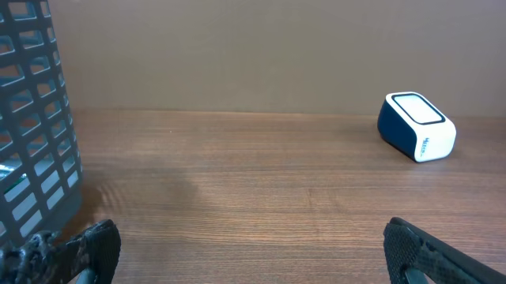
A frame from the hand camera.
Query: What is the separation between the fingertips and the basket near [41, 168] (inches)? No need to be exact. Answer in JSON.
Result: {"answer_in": 10}
